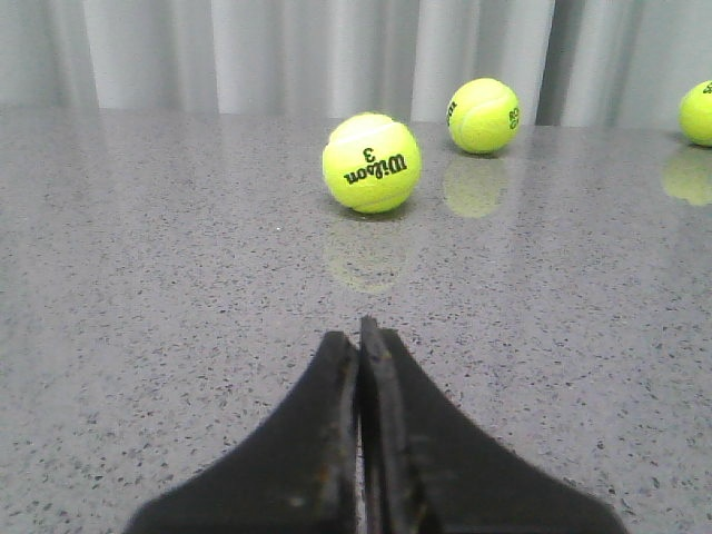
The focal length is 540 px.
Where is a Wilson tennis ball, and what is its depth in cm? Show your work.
Location: (373, 164)
Edges: (371, 114), (371, 213)
Span in the image = 213 - 114 = 99 px
Physical span ~ 6.5 cm
Depth = focal length * physical span / span in the image = 540 * 6.5 / 99 = 35.5 cm
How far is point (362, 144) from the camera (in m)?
0.348
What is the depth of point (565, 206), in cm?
40.2
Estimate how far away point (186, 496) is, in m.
0.062
